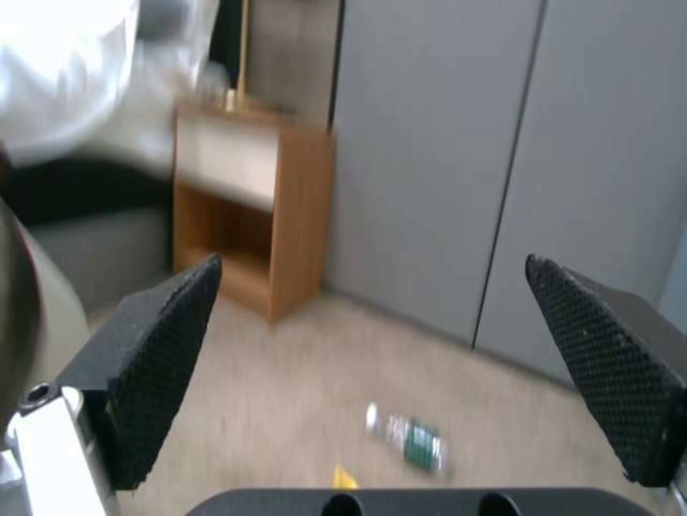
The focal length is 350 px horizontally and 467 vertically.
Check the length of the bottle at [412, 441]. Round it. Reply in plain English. Physically, the bottle at [412, 441] is about 17 cm in length.
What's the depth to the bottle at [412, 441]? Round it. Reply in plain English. From the viewpoint of this photo, the bottle at [412, 441] is 69 cm away.
